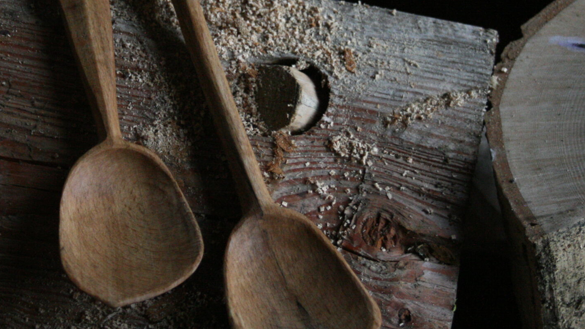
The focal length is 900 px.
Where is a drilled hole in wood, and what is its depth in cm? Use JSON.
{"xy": [291, 95], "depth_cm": 41.1}
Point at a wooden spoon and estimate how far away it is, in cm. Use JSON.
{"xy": [267, 239], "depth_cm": 37.8}
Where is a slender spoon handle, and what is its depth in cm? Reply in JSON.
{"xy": [201, 42], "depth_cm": 40.4}
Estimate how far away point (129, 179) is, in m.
0.388
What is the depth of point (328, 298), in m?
0.366
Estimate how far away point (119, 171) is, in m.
0.389
